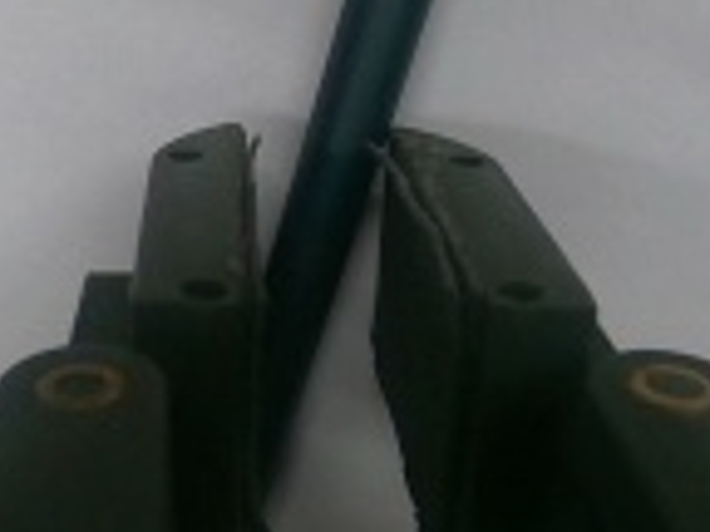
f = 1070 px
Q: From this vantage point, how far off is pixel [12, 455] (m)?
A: ~0.062 meters
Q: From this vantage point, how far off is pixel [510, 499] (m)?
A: ~0.077 meters
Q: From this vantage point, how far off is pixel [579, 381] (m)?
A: ~0.075 meters
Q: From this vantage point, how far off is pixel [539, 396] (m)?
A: ~0.075 meters
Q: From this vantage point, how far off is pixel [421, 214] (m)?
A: ~0.085 meters
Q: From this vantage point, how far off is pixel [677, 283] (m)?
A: ~0.113 meters
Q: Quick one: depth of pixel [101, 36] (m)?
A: ~0.104 meters
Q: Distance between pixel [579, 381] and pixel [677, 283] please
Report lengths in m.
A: ~0.042 meters
